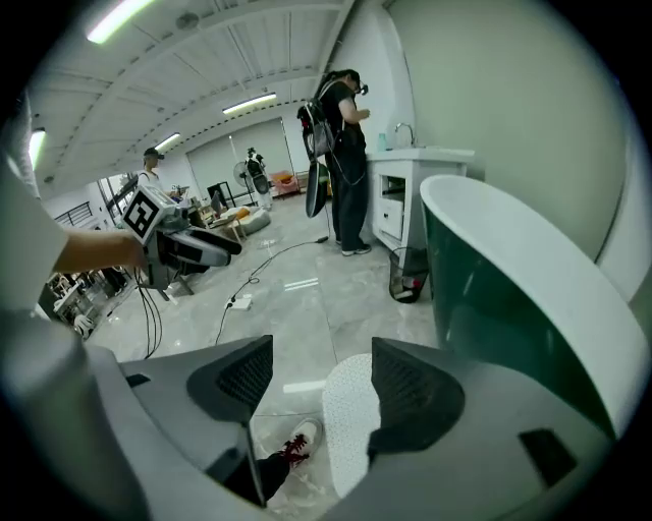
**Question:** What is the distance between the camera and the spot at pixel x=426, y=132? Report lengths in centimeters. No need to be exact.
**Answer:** around 96 centimeters

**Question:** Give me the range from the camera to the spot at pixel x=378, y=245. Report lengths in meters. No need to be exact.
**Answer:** around 1.39 meters

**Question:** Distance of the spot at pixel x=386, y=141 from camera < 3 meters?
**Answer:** yes

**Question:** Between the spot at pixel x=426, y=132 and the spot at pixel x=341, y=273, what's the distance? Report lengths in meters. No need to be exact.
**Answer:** around 1.45 meters

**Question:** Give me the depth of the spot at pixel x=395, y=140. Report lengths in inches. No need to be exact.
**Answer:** around 45 inches

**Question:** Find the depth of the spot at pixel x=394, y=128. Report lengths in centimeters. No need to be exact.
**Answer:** around 112 centimeters

